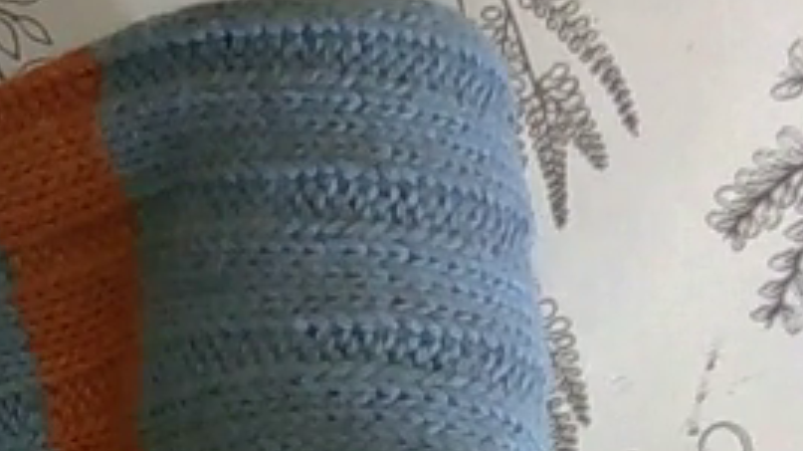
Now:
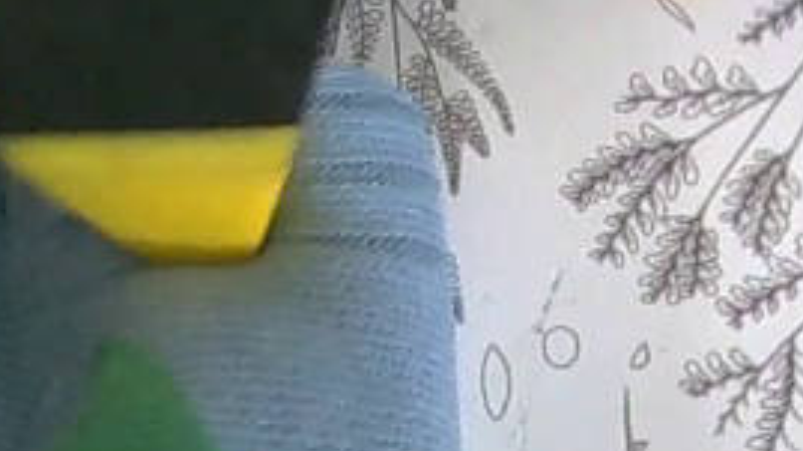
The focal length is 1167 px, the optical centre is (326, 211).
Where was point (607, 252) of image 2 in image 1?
[777, 310]
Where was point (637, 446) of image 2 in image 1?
out of view
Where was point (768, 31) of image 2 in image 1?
out of view
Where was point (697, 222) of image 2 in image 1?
out of view
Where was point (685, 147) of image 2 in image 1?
out of view
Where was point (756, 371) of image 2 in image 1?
out of view
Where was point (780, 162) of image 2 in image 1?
out of view
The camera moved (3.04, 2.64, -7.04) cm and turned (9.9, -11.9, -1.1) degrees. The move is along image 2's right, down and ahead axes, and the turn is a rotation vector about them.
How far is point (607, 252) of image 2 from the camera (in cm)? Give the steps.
Same point in image 1: (777, 310)
Lens distortion: small
Without the rotation = (777, 310) rotated by (-9.9, 11.9, 1.1) degrees = (1102, 555)
Parallax in x = 1102 - 607 = 495 px
Pixels from centre = 1102 - 326 = 776 px
Depth = (focal length * move right - pixels from centre * move ahead) / parallax = (1167 * 3.04 - 776 * (-7.04)) / 495 = (3547.68 - (-5463.04)) / 495 = 9010.72 / 495 = 18.2 cm
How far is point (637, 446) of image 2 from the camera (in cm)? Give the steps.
Same point in image 1: out of view, so can't triangulate
Estimated depth ~ 17.0 cm
